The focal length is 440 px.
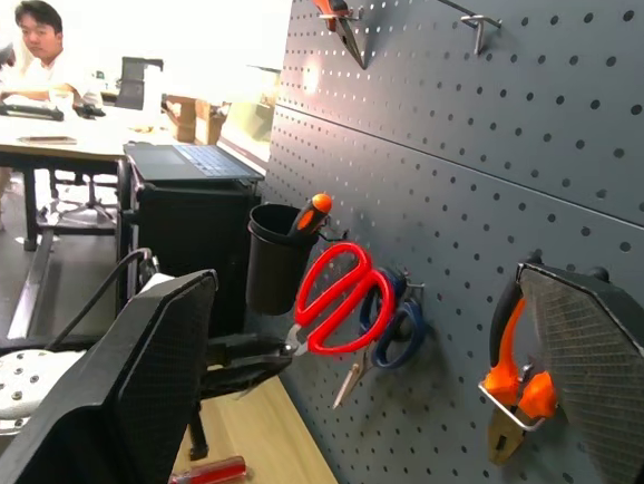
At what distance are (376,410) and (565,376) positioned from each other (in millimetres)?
386

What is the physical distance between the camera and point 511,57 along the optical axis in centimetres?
30.4

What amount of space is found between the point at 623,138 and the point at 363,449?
14.91 inches

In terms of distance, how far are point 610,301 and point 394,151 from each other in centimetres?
36.1

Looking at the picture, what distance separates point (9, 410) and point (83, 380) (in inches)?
9.98

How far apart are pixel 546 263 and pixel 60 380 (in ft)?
0.921

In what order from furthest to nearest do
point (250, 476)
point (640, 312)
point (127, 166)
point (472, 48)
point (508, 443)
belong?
point (127, 166)
point (250, 476)
point (472, 48)
point (508, 443)
point (640, 312)

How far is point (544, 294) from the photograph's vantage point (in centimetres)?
9.5

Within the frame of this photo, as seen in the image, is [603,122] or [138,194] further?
[138,194]

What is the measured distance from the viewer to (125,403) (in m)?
0.064

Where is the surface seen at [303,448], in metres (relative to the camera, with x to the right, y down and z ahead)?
(-0.023, 0.255, 0.539)

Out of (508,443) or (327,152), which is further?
(327,152)

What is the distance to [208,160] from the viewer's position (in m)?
1.008

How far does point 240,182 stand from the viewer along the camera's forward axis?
886 millimetres

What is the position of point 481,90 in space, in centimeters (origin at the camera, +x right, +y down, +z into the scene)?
(12.1, -11.4, 33.0)

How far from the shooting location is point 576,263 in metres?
0.261

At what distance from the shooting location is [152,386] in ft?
0.235

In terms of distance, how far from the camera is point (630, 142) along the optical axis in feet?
0.776

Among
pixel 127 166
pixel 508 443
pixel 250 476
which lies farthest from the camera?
pixel 127 166

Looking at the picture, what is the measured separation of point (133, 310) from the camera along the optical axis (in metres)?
0.078

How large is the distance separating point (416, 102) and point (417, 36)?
6.0 cm

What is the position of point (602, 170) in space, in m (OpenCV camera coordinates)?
(0.161, -0.041, 0.249)

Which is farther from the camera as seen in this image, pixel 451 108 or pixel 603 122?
pixel 451 108
